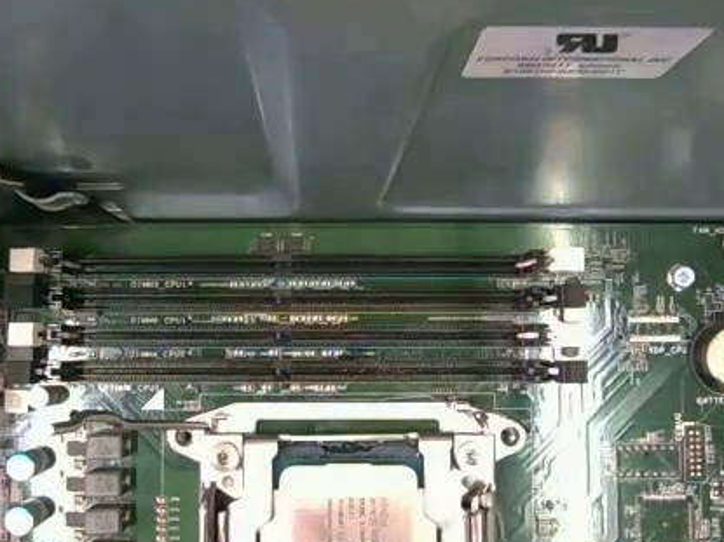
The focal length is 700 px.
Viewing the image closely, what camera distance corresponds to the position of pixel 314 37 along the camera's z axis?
0.311 feet

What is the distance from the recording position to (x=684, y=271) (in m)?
0.210

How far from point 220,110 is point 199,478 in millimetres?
115

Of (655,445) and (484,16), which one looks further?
(655,445)

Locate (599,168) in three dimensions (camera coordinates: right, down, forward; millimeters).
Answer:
(53, -23, 161)

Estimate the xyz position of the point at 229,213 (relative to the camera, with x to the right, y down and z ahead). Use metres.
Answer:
(-0.039, -0.017, 0.200)

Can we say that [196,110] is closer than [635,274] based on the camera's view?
Yes

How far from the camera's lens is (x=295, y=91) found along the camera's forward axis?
11.4 cm

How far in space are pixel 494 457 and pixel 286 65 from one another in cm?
13.6

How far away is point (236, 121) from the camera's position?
0.129 meters

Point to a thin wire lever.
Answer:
(136, 427)

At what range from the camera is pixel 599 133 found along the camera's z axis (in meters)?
0.136

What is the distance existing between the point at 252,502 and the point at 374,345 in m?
0.056

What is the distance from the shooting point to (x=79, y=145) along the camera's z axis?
0.144 meters

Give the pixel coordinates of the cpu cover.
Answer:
(218, 537)

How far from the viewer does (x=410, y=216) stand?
204 millimetres

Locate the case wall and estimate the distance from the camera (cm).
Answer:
(285, 93), 11.5 cm

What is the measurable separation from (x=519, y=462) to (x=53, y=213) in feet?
0.498

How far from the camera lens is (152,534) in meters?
0.191

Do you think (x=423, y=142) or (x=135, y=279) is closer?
(x=423, y=142)
